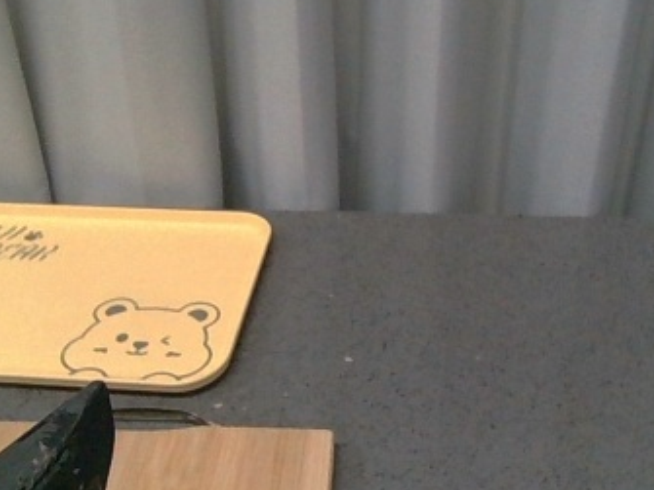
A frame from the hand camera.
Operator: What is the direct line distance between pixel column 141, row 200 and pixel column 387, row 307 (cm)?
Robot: 27 centimetres
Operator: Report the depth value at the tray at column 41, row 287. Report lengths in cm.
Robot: 63 centimetres
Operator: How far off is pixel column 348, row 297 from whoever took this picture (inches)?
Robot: 24 inches
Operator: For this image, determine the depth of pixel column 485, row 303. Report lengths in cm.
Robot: 60 centimetres
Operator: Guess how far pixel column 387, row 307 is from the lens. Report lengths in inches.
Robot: 24 inches
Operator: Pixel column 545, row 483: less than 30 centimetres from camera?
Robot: Nope
